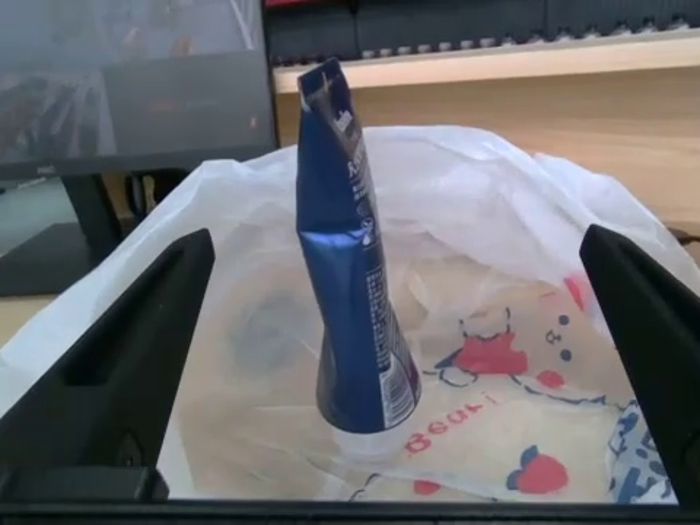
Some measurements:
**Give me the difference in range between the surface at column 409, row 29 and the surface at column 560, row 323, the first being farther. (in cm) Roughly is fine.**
about 131 cm

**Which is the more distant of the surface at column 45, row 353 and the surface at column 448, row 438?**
the surface at column 448, row 438

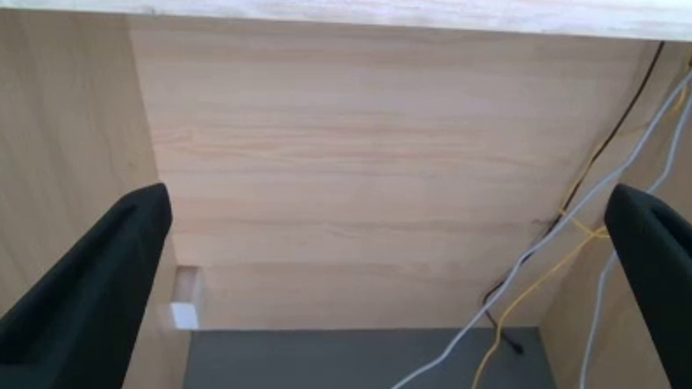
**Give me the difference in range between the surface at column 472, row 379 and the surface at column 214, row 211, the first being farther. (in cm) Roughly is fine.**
about 19 cm

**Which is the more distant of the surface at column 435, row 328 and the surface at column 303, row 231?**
the surface at column 435, row 328

